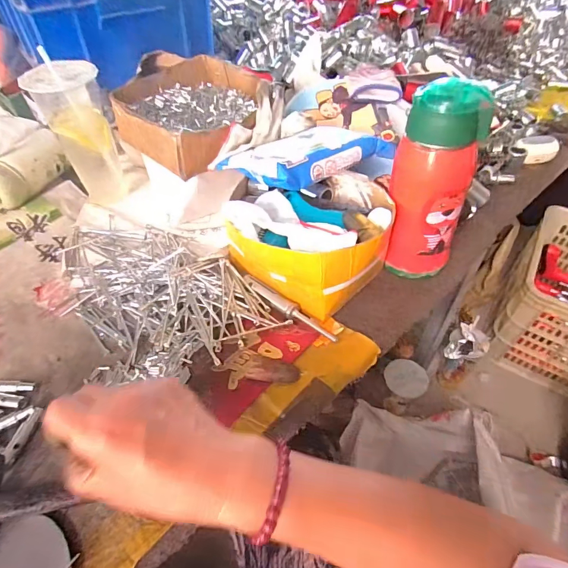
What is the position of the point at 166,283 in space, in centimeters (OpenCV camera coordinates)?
(-13.9, -0.1, 44.7)

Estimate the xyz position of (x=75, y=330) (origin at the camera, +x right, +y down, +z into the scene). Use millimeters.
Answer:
(-239, 53, 430)

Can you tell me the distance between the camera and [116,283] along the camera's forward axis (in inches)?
18.13

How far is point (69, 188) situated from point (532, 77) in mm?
956

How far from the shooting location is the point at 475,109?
1.089ft

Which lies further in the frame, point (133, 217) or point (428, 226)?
point (133, 217)

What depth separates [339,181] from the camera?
440 mm

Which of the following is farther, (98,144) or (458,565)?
(98,144)

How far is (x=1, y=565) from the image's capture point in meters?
0.278

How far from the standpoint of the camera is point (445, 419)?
2.617ft

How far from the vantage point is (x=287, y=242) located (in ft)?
1.304

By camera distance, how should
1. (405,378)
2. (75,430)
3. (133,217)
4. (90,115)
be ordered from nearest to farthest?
(75,430) → (90,115) → (133,217) → (405,378)

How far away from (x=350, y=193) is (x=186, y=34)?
0.466m

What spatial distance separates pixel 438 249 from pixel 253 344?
0.233 metres

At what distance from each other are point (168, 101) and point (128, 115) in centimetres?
8.7

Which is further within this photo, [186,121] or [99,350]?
[186,121]

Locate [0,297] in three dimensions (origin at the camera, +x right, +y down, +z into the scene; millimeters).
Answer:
(-353, 17, 469)

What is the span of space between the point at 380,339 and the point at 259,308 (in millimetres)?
138

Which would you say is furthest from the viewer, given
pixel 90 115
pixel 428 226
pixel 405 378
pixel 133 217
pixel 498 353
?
pixel 498 353

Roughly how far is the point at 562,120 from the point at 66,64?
79.3cm

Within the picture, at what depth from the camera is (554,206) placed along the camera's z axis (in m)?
1.004

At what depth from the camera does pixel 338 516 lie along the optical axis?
24.9 cm

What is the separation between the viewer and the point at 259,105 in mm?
458
